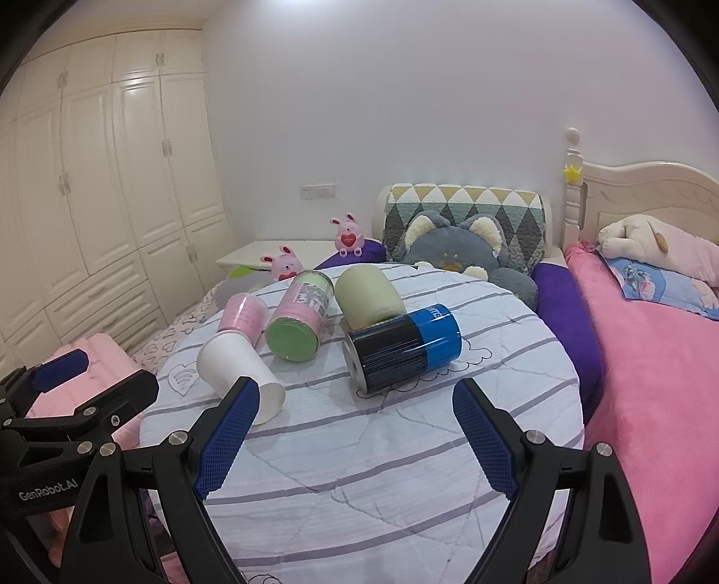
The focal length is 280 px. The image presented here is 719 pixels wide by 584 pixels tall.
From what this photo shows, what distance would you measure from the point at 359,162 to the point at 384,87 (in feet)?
1.360

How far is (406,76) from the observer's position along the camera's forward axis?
0.888 meters

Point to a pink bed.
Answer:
[651, 359]

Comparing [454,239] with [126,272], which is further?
[126,272]

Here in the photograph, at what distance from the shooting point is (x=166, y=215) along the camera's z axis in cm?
150.5

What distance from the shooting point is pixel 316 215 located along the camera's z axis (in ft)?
5.089

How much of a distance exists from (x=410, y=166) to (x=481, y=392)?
4.142ft

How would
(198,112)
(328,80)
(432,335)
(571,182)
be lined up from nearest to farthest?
1. (432,335)
2. (571,182)
3. (328,80)
4. (198,112)

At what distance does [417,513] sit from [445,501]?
0.022 meters

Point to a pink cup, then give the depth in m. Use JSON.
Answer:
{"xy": [242, 314], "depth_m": 0.347}

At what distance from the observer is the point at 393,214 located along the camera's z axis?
3.607 ft

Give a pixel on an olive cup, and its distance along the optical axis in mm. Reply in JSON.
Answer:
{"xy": [369, 294], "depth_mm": 327}

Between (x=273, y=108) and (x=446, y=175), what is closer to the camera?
(x=446, y=175)

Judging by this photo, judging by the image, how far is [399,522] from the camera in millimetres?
151

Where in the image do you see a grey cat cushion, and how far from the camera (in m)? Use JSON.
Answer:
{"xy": [458, 247], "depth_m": 0.877}

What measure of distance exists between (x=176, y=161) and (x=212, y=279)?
95.8 cm

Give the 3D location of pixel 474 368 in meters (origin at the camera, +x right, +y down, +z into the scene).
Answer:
(0.131, 0.065, 0.277)

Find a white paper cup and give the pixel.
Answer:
[237,370]

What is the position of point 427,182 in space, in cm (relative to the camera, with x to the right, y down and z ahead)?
(33.0, -56.9, 113.8)

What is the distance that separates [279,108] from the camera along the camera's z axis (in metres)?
1.261

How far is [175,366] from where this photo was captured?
337mm

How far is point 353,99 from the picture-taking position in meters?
1.065
